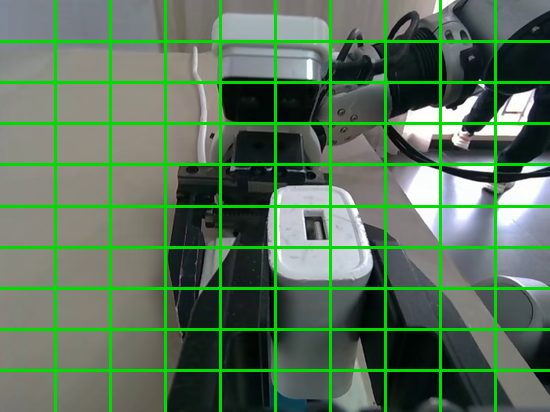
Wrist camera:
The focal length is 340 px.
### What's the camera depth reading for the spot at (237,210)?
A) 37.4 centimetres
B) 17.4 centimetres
B

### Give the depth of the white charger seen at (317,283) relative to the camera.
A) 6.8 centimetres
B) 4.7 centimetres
A

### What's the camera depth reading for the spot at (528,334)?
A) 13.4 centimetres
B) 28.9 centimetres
B

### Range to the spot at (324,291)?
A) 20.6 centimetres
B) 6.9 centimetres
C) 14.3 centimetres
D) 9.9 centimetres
B

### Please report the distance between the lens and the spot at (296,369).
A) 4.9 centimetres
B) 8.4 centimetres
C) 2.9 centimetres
B

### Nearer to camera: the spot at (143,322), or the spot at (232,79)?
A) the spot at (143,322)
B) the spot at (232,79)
B

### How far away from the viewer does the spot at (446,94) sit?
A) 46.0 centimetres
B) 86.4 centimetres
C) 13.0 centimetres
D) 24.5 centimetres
D

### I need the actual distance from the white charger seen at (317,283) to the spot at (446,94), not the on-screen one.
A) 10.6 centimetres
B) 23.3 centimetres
B

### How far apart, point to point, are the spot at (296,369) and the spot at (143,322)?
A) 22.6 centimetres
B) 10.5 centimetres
B

